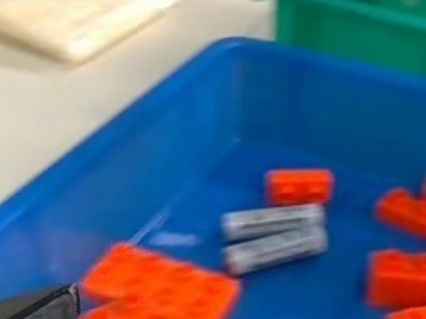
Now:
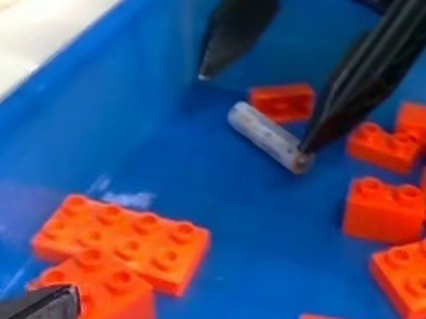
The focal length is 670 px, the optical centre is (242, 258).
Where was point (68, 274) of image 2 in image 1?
[110, 314]
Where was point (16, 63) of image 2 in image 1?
[83, 118]
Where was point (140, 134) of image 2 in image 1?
[185, 190]
